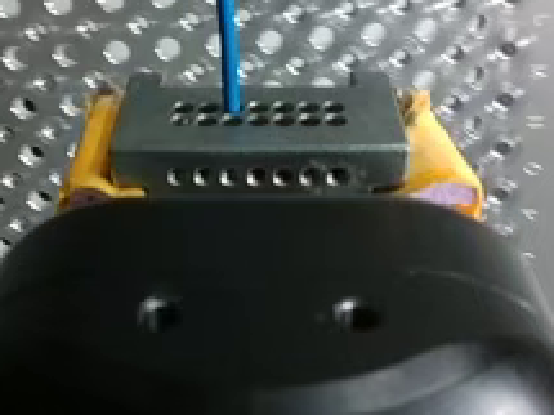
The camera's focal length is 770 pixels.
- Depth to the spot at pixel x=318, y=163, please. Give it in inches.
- 4.4 inches
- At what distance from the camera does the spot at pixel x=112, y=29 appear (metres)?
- 0.294 metres
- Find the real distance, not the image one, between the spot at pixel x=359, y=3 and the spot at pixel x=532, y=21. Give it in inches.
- 2.6 inches
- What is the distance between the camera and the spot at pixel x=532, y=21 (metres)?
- 0.298 metres
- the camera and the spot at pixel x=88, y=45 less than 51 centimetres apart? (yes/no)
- yes
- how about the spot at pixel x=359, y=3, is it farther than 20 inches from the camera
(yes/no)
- no
